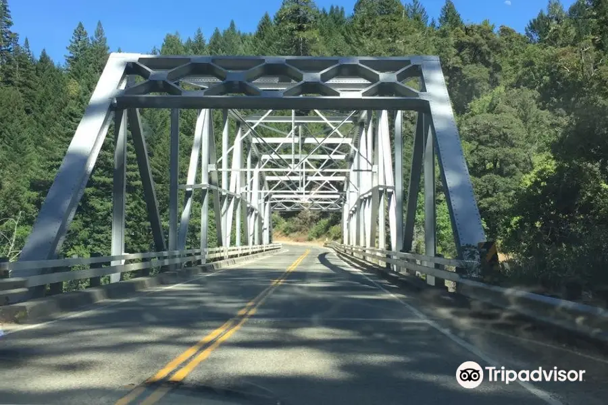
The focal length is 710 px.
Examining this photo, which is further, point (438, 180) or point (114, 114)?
point (438, 180)

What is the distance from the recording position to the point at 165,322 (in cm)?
1047

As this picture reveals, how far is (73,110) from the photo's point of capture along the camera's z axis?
61125mm

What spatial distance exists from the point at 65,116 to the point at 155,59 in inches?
2086

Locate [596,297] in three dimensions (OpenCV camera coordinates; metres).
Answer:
(3.46, 1.12, 8.34)

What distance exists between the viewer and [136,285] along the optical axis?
16172mm

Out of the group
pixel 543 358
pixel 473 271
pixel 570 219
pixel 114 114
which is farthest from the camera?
pixel 570 219

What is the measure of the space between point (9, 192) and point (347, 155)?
30.0 m

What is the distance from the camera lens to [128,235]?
57.8m

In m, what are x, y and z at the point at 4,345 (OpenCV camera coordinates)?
(-3.44, 1.64, 8.12)

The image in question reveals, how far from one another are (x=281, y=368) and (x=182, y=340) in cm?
214

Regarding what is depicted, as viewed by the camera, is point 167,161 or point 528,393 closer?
point 528,393

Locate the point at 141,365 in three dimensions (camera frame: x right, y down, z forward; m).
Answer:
(-1.61, 1.62, 6.99)

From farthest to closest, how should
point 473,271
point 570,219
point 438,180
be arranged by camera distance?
point 438,180 > point 570,219 > point 473,271

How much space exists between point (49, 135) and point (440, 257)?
6673 centimetres

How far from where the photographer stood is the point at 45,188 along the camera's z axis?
190ft

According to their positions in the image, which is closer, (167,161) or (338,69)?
(338,69)

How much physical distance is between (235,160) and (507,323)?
3147cm

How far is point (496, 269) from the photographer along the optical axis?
1144cm

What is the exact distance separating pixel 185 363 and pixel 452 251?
48.1 metres

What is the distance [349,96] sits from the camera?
17.5 meters

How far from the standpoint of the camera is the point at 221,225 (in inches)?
1284

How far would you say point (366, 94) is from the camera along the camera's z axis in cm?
1797
